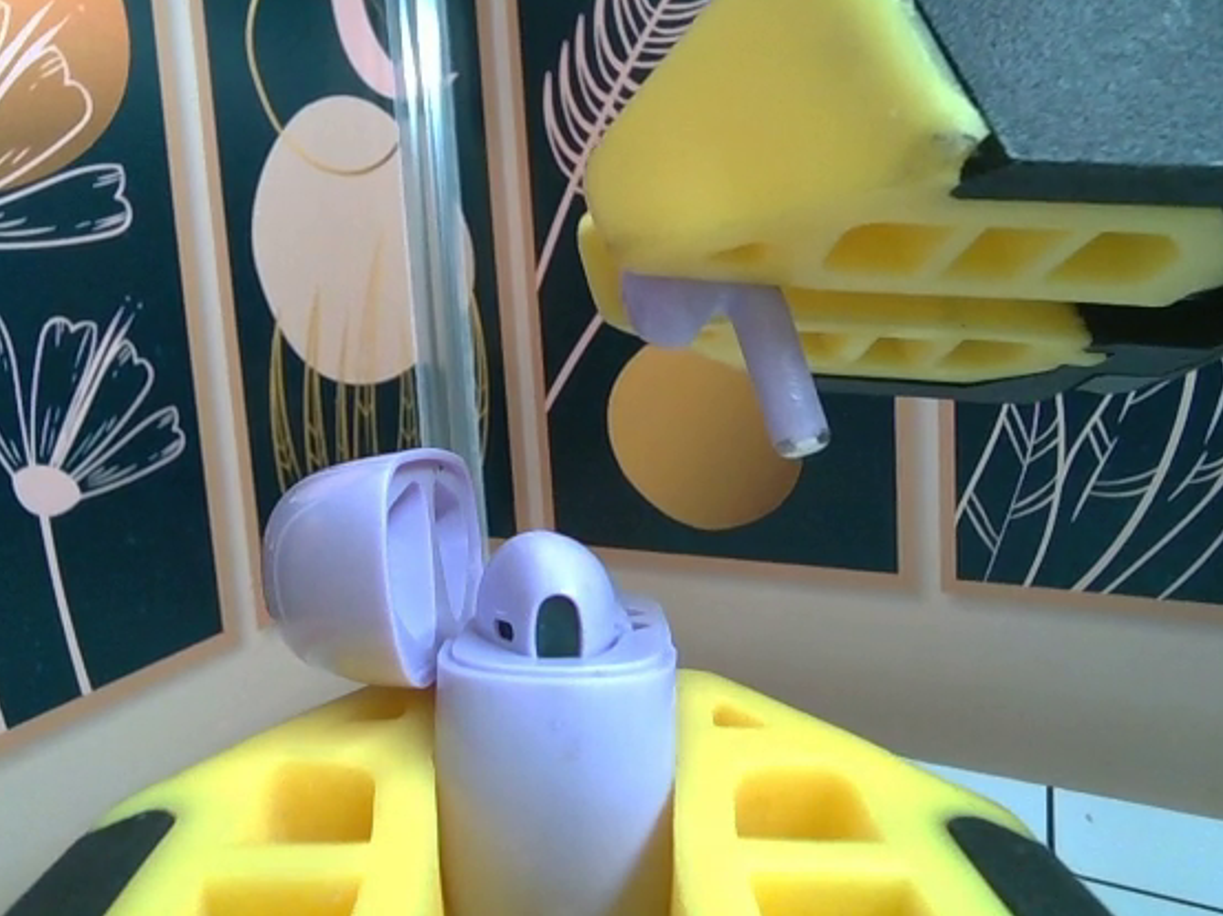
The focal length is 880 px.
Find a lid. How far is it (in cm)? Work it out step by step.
Position in the image: (371, 548)
Edges: (373, 458), (373, 683)
Size in the image = 683 − 458 = 225 px
Physical size ≈ 1.9 cm
Depth = focal length × physical size ÷ size in the image = 880 × 1.9 ÷ 225 = 7.4 cm
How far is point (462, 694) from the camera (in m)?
0.067
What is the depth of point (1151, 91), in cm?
7.4
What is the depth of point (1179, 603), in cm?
58.8
